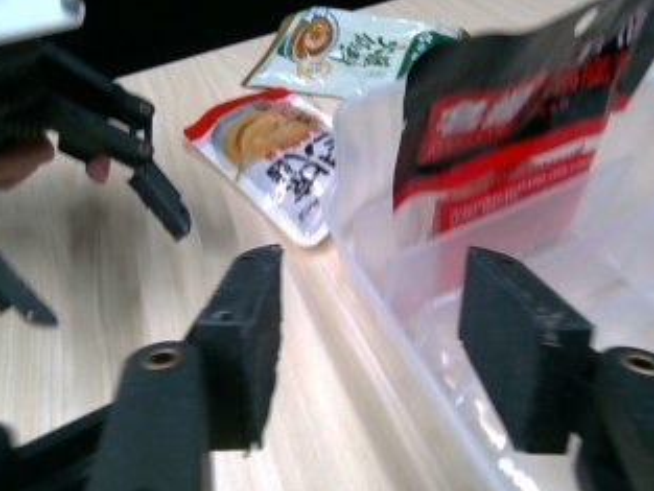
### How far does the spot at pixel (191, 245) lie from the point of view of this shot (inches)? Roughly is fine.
11in.

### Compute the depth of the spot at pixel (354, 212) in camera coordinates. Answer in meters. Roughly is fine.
0.23m.

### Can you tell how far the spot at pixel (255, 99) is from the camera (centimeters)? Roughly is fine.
35cm.

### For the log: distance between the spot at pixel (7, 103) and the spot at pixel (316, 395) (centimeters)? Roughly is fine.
19cm.

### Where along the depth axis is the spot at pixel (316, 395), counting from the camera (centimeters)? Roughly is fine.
21cm.

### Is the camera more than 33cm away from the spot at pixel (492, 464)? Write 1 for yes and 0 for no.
0

